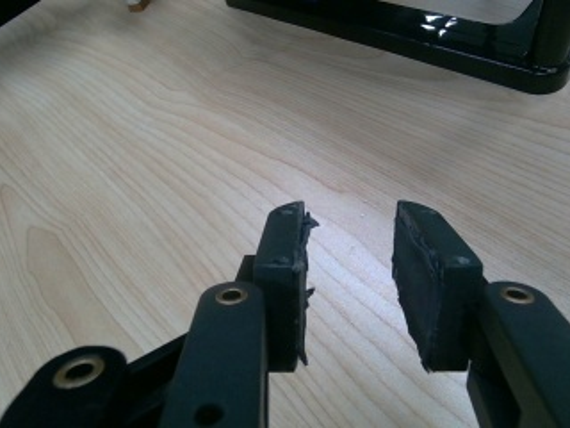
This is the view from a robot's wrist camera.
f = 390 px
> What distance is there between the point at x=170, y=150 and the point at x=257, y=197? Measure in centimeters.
7.8 centimetres
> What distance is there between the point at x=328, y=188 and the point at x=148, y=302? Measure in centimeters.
10.4 centimetres
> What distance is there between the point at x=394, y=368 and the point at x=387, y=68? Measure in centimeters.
17.0 centimetres
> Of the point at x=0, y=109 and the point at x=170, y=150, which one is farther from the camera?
the point at x=0, y=109
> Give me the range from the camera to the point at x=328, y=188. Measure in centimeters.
19.4 centimetres
